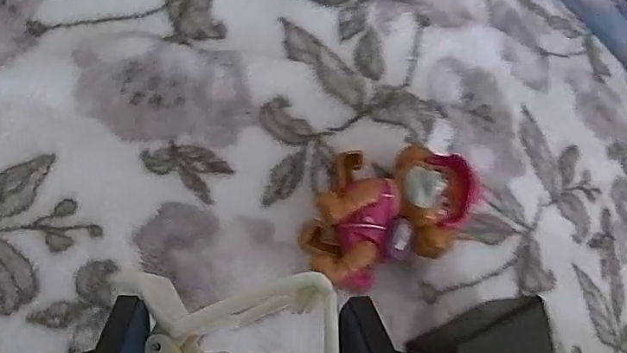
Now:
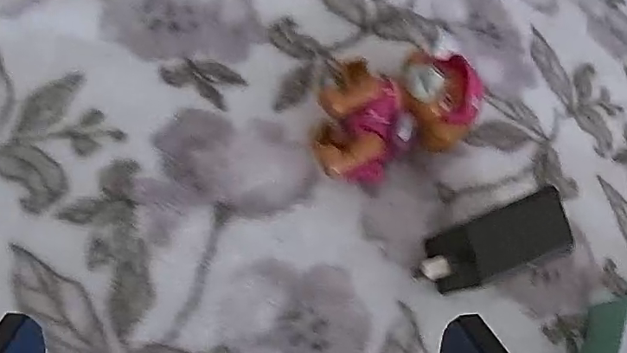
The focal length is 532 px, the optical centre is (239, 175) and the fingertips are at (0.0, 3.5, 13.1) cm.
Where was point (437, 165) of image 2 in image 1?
[423, 264]
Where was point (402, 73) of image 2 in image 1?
[399, 170]
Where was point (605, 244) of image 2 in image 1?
[575, 332]
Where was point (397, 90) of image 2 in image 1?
[396, 194]
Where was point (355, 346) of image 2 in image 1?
out of view
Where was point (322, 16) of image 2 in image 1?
[317, 97]
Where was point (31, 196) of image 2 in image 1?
out of view
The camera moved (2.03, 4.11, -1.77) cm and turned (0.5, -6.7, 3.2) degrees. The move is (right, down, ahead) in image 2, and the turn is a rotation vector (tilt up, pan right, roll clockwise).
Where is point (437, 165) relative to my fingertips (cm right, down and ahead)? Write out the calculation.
Match in image 1: (423, 264)
Lens distortion: small
Without the rotation = (423, 264) rotated by (-0.5, 6.7, -3.2) degrees = (501, 261)
Shift in y = 261 − 165 = 96 px
Pixels from centre = 261 − 175 = 86 px
Depth = (focal length × move down − pixels from centre × move ahead) ÷ shift = (532 × 4.11 − 86 × (-1.77)) ÷ 96 = (2186.52 − (-152.22)) ÷ 96 = 2338.74 ÷ 96 = 24.4 cm
Right of the camera ≈ 9.5 cm
Down from the camera ≈ -0.5 cm
Offset = (right, down, depth) − fingertips = (9.5, -0.5, 24.4) − (0.0, 3.5, 13.1) = (9.5, -4.0, 11.3) cm
Would the fingertips close on that exact spot? no
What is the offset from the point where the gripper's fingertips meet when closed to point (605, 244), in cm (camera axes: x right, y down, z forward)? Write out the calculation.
Match in image 1: (575, 332)
Lens distortion: too large to triangulate
Depth by eye ≈ 23.7 cm
Right of the camera ≈ 19.9 cm
Down from the camera ≈ 3.7 cm
Offset = (right, down, depth) − fingertips = (19.9, 3.7, 23.7) − (0.0, 3.5, 13.1) = (19.9, 0.2, 10.6) cm
Would the fingertips close on that exact spot? no
